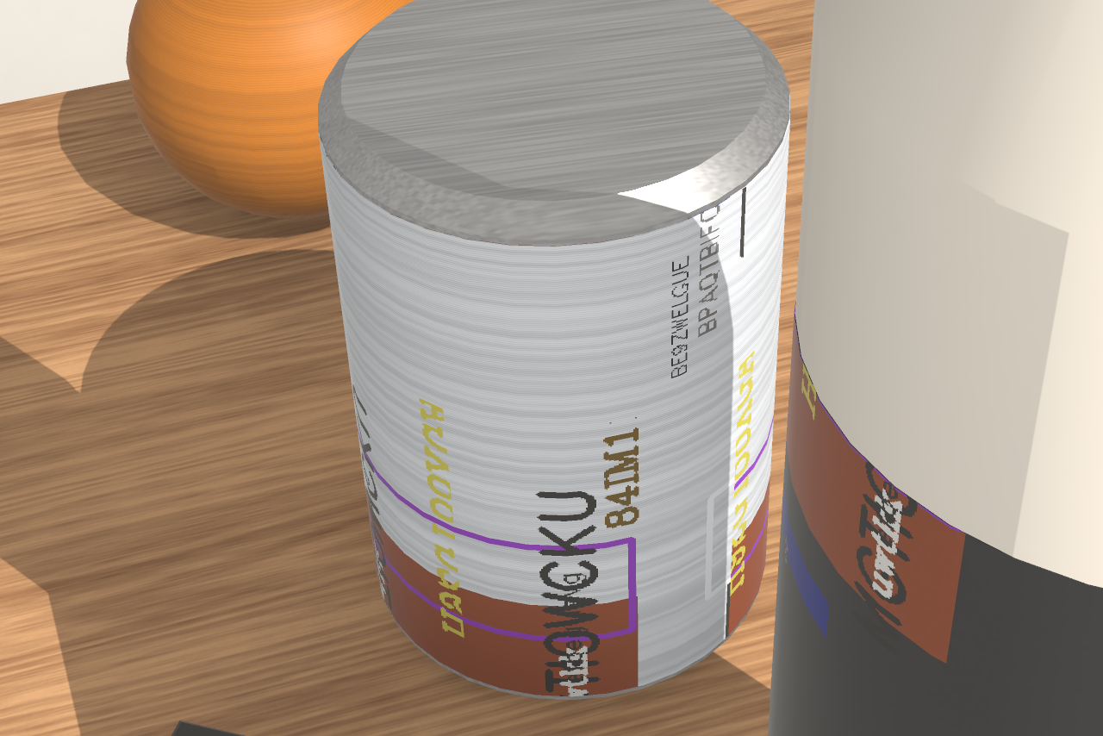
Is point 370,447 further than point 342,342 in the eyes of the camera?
No

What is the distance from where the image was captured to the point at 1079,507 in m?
0.167

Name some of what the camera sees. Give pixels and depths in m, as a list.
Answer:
- can (562,327): 0.294 m

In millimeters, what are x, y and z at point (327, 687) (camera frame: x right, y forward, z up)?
(-41, 359, -58)

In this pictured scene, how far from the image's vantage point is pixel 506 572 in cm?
33.1

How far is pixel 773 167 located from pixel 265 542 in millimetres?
141

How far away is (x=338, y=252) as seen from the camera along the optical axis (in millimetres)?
316

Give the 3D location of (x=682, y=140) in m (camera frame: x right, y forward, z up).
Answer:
(0.019, 0.294, 0.034)

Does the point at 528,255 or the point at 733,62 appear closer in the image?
the point at 528,255

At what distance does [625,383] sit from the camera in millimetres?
303

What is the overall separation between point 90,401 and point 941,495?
0.278 m

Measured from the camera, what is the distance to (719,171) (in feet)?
0.953

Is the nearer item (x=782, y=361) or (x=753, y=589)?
(x=753, y=589)

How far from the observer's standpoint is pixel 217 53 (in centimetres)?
42.1

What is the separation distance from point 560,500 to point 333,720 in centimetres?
6.8

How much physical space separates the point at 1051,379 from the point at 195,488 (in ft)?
0.870

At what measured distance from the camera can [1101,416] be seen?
160 mm

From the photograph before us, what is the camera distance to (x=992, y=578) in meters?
0.177
